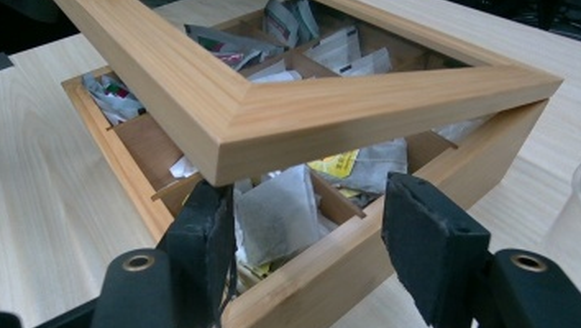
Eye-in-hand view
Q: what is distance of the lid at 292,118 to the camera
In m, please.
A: Around 0.079 m.
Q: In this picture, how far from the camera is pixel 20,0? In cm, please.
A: 19.6 cm or so.
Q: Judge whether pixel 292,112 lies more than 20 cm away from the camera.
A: No
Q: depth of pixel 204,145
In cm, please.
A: 7.0 cm from the camera.
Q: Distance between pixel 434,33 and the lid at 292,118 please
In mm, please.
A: Estimated: 227 mm.
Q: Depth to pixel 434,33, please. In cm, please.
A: 26.3 cm.
